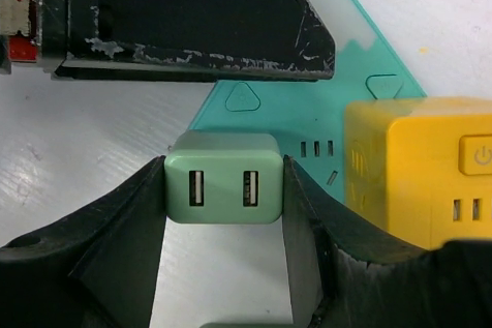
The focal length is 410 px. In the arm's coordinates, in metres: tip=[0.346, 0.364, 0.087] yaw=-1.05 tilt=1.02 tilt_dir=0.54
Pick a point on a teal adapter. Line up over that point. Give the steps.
Teal adapter: pixel (224, 177)
Going straight down, the gripper lands at: (224, 169)
Error right in the image ≈ 0.001 m
Error up in the image ≈ -0.002 m
Image right, in the arm's axes = (cos(yaw), sin(yaw)) = (cos(-1.05), sin(-1.05)) = (0.498, -0.867)
Image up, in the arm's axes = (-sin(yaw), cos(yaw)) = (0.867, 0.498)
Move = error right · image right + error up · image up = 0.001 · (0.498, -0.867) + (-0.002) · (0.867, 0.498) = (-0.001, -0.002) m
Target = tip + move = (0.346, 0.364) + (-0.001, -0.002) = (0.345, 0.362) m
Length of the move = √((-0.001)² + (-0.002)²) = 0.002 m
Already lined up (within 0.02 m)? 0.002 < 0.02, so yes
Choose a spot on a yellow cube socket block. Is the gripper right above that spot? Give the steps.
Yellow cube socket block: pixel (444, 168)
Going straight down, the gripper lands at: (224, 169)
Error right in the image ≈ 0.073 m
Error up in the image ≈ 0.001 m
Image right, in the arm's axes = (cos(yaw), sin(yaw)) = (cos(-1.05), sin(-1.05)) = (0.498, -0.867)
Image up, in the arm's axes = (-sin(yaw), cos(yaw)) = (0.867, 0.498)
Move = error right · image right + error up · image up = 0.073 · (0.498, -0.867) + 0.001 · (0.867, 0.498) = (0.037, -0.063) m
Target = tip + move = (0.346, 0.364) + (0.037, -0.063) = (0.383, 0.301) m
Length of the move = √(0.037² + (-0.063)²) = 0.073 m
Lined up (within 0.02 m)? 0.073 ≥ 0.02, so no
